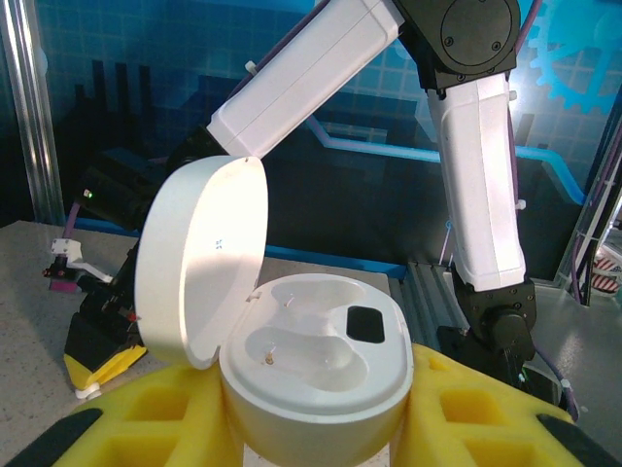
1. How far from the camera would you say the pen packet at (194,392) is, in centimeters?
not in this picture
